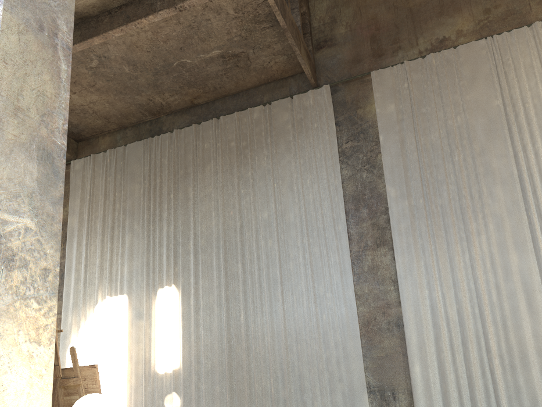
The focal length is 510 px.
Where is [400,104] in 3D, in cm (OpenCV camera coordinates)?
(287, -217, 1169)

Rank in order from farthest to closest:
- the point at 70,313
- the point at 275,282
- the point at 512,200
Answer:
the point at 70,313 → the point at 275,282 → the point at 512,200

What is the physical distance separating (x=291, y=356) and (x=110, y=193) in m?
6.89

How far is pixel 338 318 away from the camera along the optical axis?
34.0ft

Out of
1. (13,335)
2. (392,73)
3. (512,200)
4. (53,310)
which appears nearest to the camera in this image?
(13,335)

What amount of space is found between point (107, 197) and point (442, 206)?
28.3ft

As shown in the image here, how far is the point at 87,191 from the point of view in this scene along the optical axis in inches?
561

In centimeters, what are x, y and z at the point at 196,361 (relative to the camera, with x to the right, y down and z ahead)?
(-169, 355, 1115)

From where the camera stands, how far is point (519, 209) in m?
9.87

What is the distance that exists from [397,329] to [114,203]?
26.5 ft

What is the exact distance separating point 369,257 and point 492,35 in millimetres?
5438

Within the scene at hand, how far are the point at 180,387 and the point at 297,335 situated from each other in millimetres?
3016

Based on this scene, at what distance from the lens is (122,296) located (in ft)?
41.3

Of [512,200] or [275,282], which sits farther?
[275,282]

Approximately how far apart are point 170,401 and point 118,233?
183 inches

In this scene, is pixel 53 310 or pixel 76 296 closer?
pixel 53 310

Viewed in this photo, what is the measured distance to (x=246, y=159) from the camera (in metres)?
12.7

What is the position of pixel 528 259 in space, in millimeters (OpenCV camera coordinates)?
(4803, 1032, 9456)

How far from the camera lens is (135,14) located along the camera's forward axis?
10.6m

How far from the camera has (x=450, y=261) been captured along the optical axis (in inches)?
394

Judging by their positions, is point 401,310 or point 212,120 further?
point 212,120

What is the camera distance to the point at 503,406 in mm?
8637

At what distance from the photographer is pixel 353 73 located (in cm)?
1261
